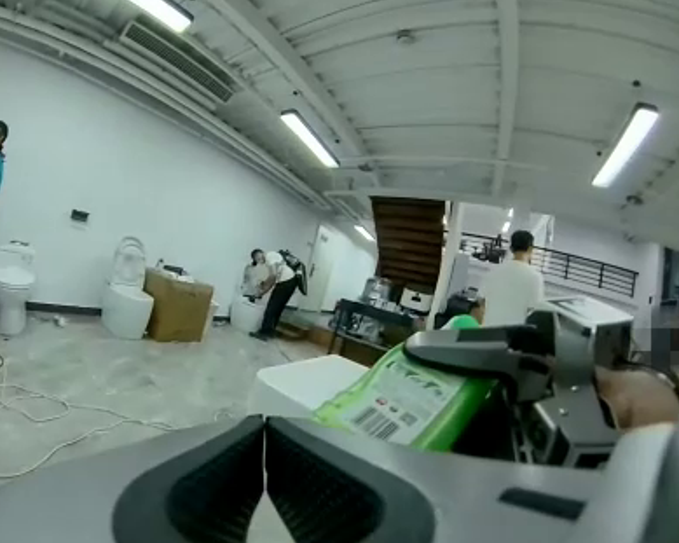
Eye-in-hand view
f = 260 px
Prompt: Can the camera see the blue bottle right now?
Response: Nope.

